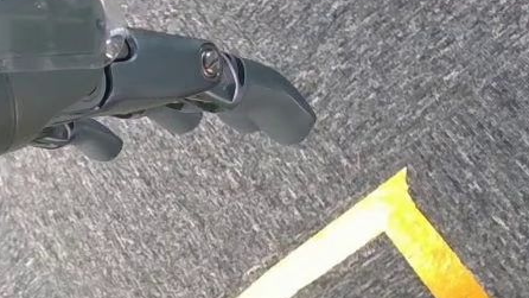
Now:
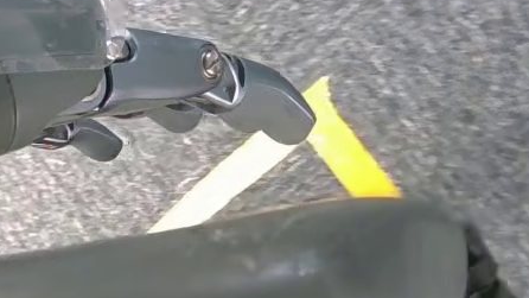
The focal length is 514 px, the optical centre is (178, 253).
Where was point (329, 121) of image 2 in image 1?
[409, 215]
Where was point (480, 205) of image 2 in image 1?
out of view
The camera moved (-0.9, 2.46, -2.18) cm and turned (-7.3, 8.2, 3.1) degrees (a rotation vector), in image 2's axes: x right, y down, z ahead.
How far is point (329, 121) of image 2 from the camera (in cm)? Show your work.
In image 1: (409, 215)
Lens distortion: small
With the camera's turn undone = (409, 215) rotated by (7.3, -8.2, -3.1) degrees = (325, 142)
Parallax in y = 142 - 121 = 21 px
Pixels from centre = 142 - 253 = -111 px
Depth = (focal length * move down - pixels from centre * move ahead) / parallax = (514 * 2.46 - (-111) * (-2.18)) / 21 = (1264.44 - 241.98) / 21 = 1022.46 / 21 = 48.7 cm
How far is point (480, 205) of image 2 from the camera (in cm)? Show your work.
In image 1: out of view, so can't triangulate
Estimated depth ~ 45.6 cm
